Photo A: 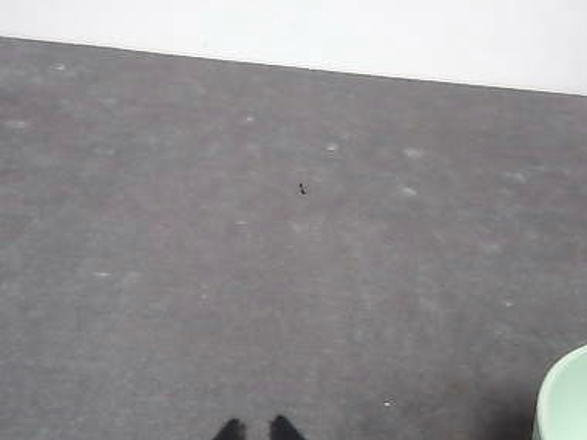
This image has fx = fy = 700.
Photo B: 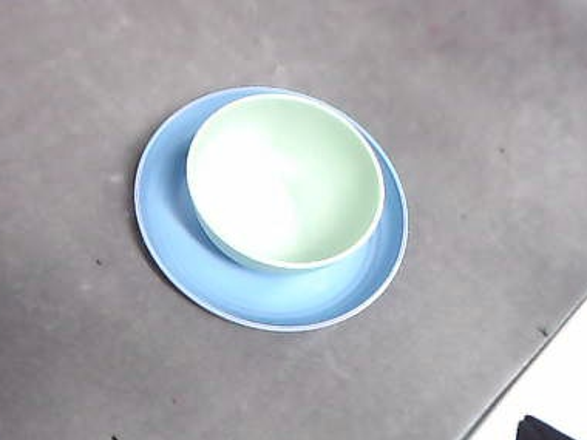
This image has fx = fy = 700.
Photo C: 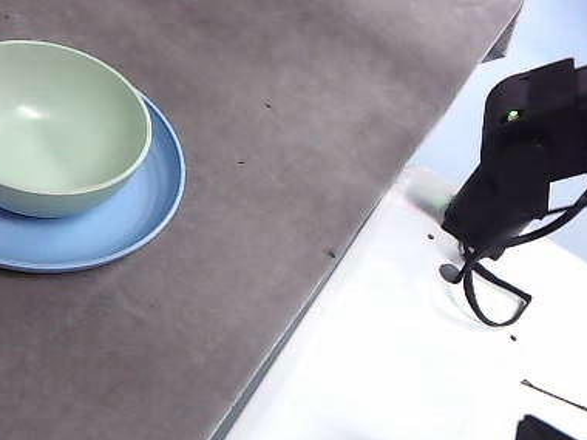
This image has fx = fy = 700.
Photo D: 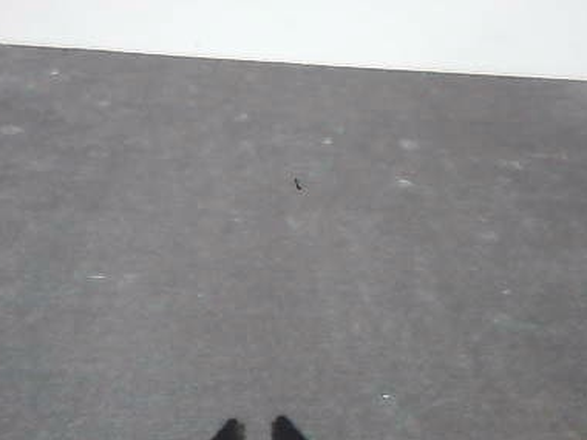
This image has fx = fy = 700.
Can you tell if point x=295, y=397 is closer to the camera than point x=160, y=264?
yes

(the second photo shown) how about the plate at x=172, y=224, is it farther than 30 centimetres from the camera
yes

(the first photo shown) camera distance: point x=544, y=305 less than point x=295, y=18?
yes

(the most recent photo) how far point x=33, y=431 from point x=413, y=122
It's about 43.6 centimetres.

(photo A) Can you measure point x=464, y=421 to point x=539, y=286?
Just about 13.8 centimetres.

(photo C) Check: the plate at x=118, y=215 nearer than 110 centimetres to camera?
yes

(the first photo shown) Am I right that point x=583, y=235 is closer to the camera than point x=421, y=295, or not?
no

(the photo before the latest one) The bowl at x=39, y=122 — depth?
Looks like 50.7 centimetres.

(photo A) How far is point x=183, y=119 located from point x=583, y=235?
I'd say 31.4 centimetres.

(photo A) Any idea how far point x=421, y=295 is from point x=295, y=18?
About 41.2 centimetres.

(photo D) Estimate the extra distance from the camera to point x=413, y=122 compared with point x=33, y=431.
Something like 34.6 centimetres.

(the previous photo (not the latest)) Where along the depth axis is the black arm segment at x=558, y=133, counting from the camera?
Close to 48.6 centimetres.

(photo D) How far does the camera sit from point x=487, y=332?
The depth is 35.7 centimetres.

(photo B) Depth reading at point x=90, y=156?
Around 52.2 centimetres.

